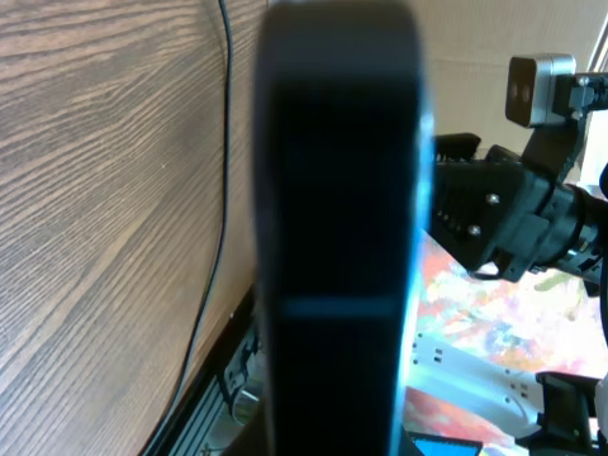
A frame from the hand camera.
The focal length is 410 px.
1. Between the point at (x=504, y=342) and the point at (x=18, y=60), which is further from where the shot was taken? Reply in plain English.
I'd go with the point at (x=504, y=342).
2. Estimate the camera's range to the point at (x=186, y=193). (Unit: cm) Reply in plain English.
Looks like 36.1 cm.
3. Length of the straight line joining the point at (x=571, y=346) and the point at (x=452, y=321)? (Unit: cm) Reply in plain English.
Somewhere around 33.7 cm.
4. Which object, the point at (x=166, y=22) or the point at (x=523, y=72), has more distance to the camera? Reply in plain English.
Farther: the point at (x=166, y=22)
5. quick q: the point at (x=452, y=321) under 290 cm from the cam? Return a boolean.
true
